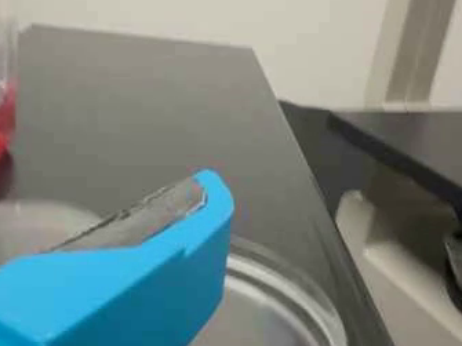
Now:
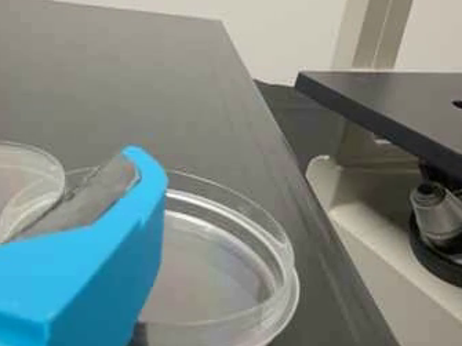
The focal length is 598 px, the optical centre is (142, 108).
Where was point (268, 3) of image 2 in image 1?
[299, 23]
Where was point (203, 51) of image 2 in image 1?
[233, 83]
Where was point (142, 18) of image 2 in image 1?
[173, 47]
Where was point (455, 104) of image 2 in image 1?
out of view
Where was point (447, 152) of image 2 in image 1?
out of view
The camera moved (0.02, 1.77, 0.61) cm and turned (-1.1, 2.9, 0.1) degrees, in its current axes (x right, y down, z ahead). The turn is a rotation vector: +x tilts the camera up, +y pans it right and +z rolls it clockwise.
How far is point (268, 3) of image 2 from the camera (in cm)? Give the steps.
In image 1: (299, 23)
Lens distortion: small
With the camera's turn undone = (299, 23) rotated by (1.1, -2.9, -0.1) degrees = (267, 12)
Parallax in y = 12 - 3 = 9 px, too small to triangulate
Depth ~ 121.2 cm
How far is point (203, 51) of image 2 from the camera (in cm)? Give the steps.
In image 1: (233, 83)
Lens distortion: small
With the camera's turn undone = (233, 83) rotated by (1.1, -2.9, -0.1) degrees = (202, 72)
Parallax in y = 72 - 51 = 21 px
Pixels from centre = 72 - 108 = -36 px
Depth = (focal length * move down - pixels from centre * move ahead) / parallax = (598 * 1.77 - (-36) * 0.61) / 21 = (1058.46 - (-21.96)) / 21 = 1080.42 / 21 = 51.4 cm
